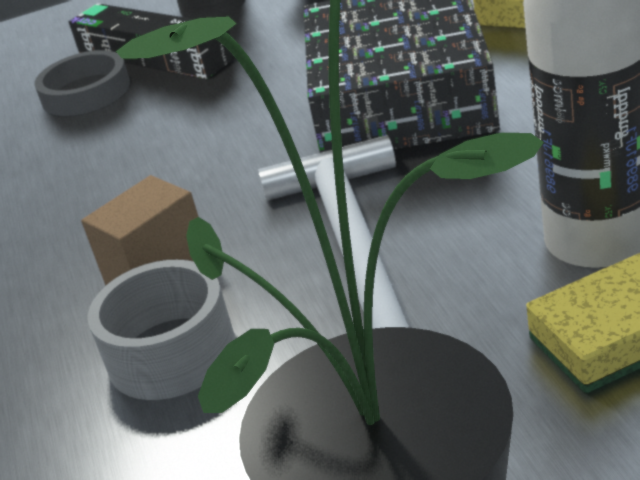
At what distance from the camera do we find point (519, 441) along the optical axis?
0.665m

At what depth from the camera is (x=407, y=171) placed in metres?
0.925

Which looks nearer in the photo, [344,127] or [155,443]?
[155,443]

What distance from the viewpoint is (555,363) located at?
0.710 metres

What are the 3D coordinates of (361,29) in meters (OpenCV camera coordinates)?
(0.037, -0.189, 1.011)

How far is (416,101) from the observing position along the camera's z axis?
3.054ft

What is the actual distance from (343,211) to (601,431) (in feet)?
0.906

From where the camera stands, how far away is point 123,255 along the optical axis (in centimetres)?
81.1

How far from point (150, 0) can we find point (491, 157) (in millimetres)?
988

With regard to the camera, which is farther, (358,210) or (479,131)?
(479,131)

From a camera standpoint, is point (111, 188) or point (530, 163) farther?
point (111, 188)

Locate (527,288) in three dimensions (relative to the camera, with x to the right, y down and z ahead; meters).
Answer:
(0.143, 0.033, 0.776)

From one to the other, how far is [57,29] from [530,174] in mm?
664

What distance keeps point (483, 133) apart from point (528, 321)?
26.7 centimetres

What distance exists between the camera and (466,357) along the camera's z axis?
557 millimetres

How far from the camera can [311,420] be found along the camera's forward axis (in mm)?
541

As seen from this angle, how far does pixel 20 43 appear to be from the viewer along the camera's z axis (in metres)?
1.299
